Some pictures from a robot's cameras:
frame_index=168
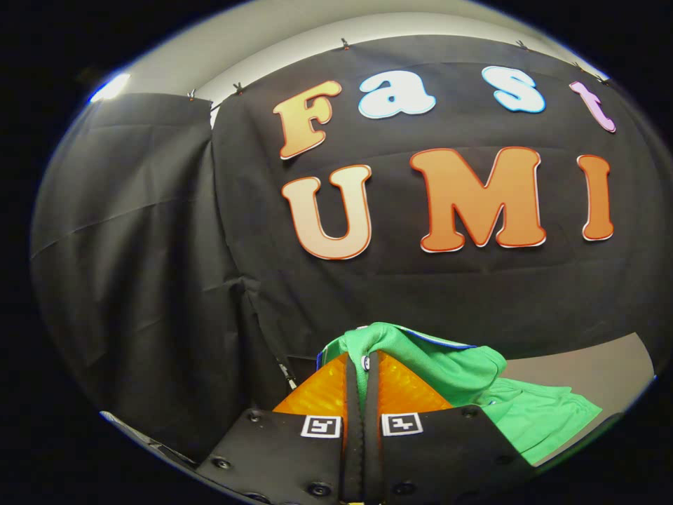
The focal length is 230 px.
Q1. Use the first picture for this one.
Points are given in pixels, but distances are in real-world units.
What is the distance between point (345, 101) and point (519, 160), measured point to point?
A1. ~23.2 inches

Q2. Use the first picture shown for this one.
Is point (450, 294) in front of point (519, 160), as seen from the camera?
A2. no

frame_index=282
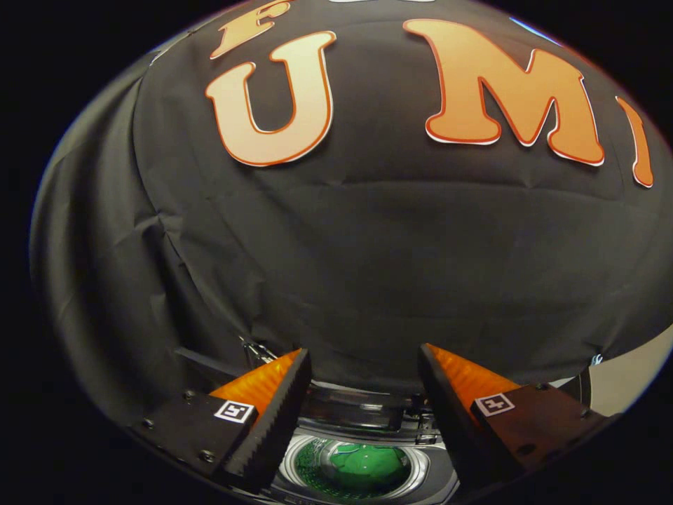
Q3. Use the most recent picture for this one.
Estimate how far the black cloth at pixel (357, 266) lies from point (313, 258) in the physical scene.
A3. 4.4 inches

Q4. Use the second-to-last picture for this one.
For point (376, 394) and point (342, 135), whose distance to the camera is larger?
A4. Farther: point (342, 135)

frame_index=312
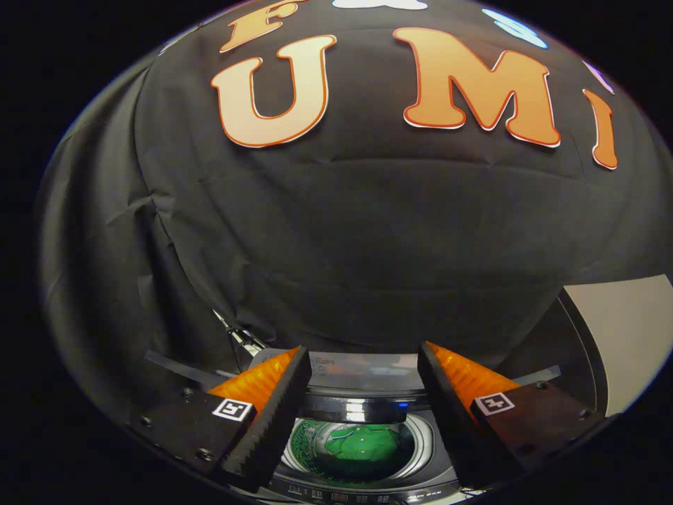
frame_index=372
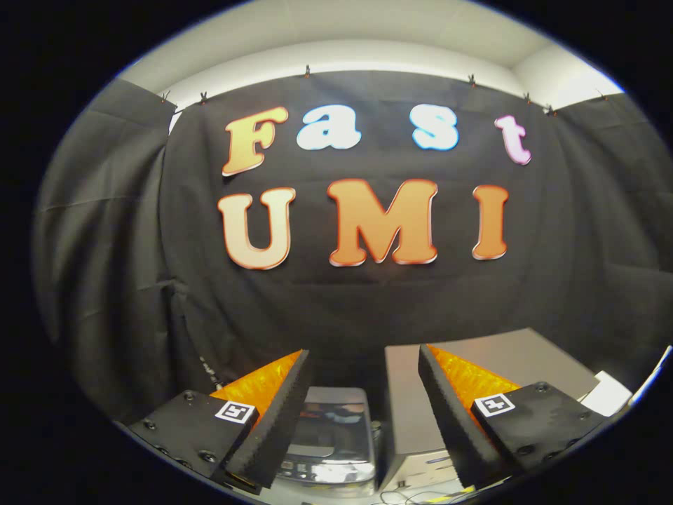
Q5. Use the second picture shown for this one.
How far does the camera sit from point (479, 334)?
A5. Somewhere near 19.8 inches.

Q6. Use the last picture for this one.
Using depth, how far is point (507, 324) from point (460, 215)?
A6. 23.5 inches or so.

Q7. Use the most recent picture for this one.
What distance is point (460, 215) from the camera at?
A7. It's about 28.3 inches away.

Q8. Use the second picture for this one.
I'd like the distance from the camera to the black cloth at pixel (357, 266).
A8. Close to 20.2 inches.

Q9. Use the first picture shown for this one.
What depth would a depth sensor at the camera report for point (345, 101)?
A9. That's 23.5 inches.

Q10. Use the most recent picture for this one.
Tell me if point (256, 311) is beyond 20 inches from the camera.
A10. yes

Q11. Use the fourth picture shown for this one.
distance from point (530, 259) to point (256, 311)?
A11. Roughly 46.7 inches in a straight line.

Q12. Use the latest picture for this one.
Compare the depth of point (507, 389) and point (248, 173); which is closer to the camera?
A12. Point (507, 389).

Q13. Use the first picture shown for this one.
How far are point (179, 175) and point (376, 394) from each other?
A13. Just about 38.7 inches.

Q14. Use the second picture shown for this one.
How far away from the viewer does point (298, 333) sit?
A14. 31.4 inches.

